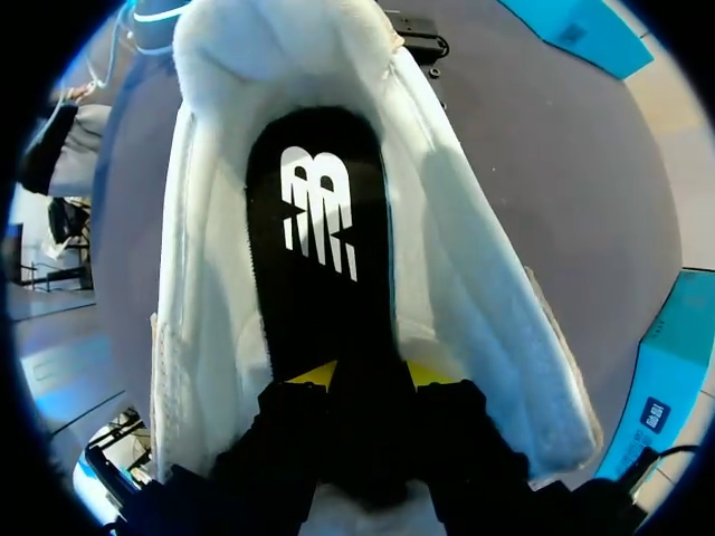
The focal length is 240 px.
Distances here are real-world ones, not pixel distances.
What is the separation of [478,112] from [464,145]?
0.036 metres

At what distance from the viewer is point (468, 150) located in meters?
0.128

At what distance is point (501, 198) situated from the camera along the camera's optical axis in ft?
0.427

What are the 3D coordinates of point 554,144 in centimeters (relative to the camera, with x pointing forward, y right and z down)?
(12.7, 14.9, -10.7)

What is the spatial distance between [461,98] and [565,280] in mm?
155

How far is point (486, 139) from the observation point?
12.7cm

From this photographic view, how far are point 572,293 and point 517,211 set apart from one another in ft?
0.270

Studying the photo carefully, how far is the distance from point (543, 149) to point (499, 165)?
0.177 ft

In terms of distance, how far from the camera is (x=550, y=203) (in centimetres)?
13.0

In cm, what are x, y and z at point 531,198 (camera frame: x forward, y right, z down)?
(13.0, 10.9, -5.3)

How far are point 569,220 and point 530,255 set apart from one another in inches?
2.13

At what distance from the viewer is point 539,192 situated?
5.11 inches

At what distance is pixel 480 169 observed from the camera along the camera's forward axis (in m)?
0.129

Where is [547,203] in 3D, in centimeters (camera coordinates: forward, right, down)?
(13.0, 12.7, -5.1)

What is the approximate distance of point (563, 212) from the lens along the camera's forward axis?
13.1 centimetres

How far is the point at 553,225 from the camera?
13.1 cm

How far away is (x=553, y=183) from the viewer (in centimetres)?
12.9

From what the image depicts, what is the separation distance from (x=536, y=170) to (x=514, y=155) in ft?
0.071
